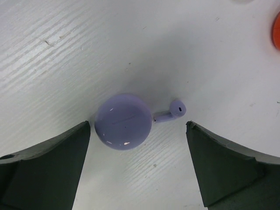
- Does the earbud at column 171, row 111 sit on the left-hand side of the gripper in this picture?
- No.
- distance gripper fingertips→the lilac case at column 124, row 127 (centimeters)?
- About 1.6 cm.
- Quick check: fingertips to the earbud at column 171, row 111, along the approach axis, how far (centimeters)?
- About 1.4 cm.
